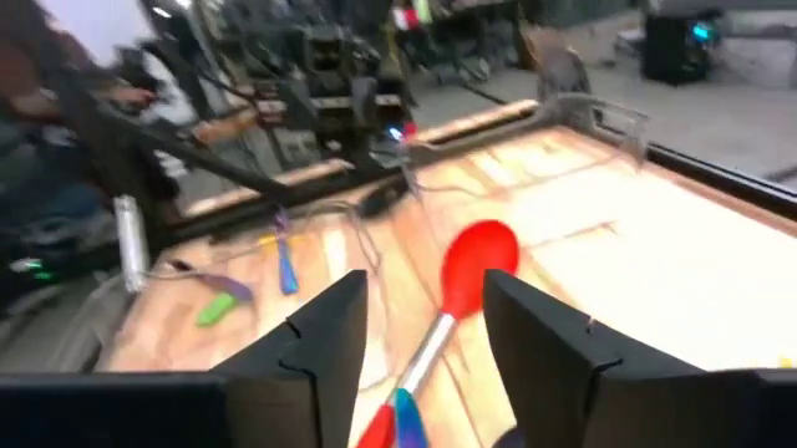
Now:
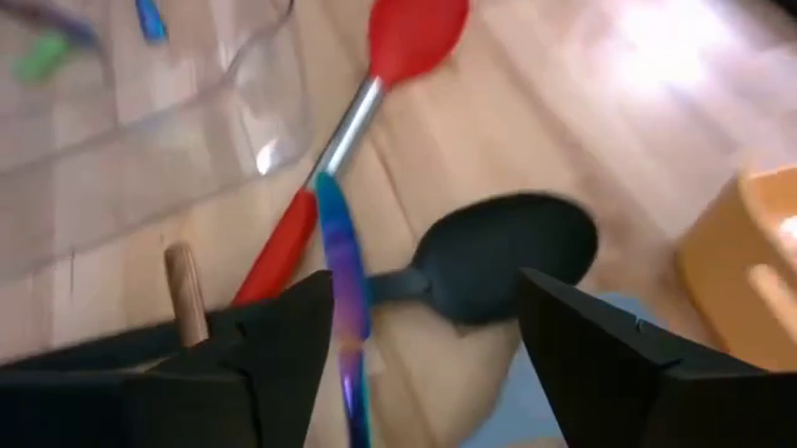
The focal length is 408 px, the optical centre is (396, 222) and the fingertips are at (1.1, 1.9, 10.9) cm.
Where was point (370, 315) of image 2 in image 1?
out of view
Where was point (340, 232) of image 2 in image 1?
[413, 437]
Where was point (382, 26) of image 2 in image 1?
[452, 272]
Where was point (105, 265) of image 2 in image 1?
out of view
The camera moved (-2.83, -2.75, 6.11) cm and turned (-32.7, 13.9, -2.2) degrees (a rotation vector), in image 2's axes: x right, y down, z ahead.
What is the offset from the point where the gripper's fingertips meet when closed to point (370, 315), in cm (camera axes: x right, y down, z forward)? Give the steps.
Match in image 1: out of view, so can't triangulate
Depth: about 23.0 cm
Right of the camera = (x - centre x) * depth / focal length = (370 - 396) * 23.0 / 408 = -1.5 cm
Down from the camera = (y - centre y) * depth / focal length = (315 - 222) * 23.0 / 408 = 5.2 cm
Offset = (right, down, depth) - fingertips = (-1.5, 5.2, 23.0) - (1.1, 1.9, 10.9) = (-2.6, 3.3, 12.1) cm
Between the fingers? no
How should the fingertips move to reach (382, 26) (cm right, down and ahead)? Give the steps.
Match in image 1: (452, 272)
Lens distortion: small
With the camera's turn undone = (452, 272) rotated by (32.7, -13.9, 2.2) degrees = (353, 25)
Shift in x = 353 - 382 = -29 px
Pixels from centre = 353 - 396 = -43 px
Depth = (focal length * move right - pixels from centre * move ahead) / shift = (408 * (-2.83) - (-43) * 6.11) / (-29) = (-1154.64 - (-262.73)) / (-29) = -891.91 / (-29) = 30.8 cm
Right of the camera = (x - centre x) * depth / focal length = (382 - 396) * 30.8 / 408 = -1.1 cm
Down from the camera = (y - centre y) * depth / focal length = (26 - 222) * 30.8 / 408 = -14.8 cm
Offset = (right, down, depth) - fingertips = (-1.1, -14.8, 30.8) - (1.1, 1.9, 10.9) = (-2.2, -16.7, 19.9) cm
Between the fingers? no
